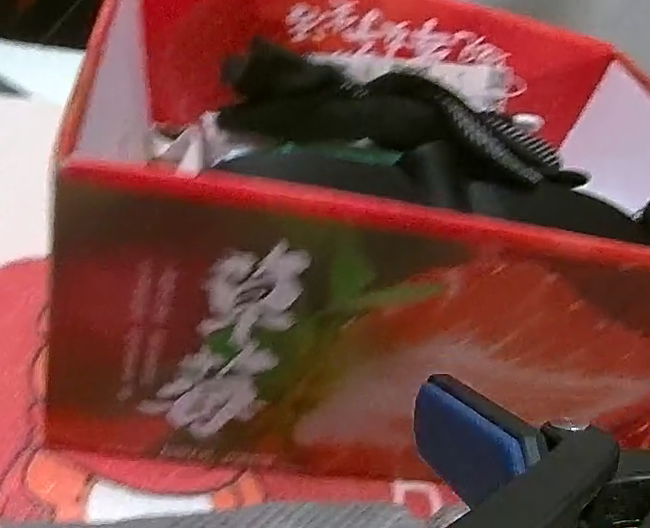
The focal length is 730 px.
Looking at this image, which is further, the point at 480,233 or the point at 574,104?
the point at 574,104

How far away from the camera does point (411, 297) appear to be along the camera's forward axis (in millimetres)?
217

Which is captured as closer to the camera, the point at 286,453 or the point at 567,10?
the point at 286,453

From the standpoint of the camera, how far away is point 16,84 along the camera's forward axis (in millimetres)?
441

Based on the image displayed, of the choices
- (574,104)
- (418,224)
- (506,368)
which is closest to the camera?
(418,224)

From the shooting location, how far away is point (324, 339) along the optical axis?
22.4cm

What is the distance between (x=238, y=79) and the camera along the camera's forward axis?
31.0 cm

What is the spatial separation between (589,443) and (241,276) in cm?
12.6

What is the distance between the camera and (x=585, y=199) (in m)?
0.316

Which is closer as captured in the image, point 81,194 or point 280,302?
point 81,194

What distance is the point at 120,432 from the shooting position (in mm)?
246

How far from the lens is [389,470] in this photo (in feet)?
0.905

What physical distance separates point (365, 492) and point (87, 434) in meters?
0.108

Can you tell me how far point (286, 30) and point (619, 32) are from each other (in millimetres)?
706

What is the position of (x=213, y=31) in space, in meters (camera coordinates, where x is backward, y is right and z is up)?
(-0.375, -0.057, 0.125)

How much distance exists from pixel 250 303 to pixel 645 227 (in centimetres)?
20.4

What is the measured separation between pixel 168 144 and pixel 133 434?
0.202 m

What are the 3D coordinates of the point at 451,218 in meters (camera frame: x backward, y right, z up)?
(-0.202, 0.036, 0.012)

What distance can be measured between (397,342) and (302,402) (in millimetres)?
40

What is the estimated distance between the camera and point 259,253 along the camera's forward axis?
0.656ft

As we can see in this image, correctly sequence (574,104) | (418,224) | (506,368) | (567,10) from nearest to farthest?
1. (418,224)
2. (506,368)
3. (574,104)
4. (567,10)

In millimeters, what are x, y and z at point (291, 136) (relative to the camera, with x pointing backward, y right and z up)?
(-321, -14, 56)

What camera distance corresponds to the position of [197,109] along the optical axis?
40.2 cm
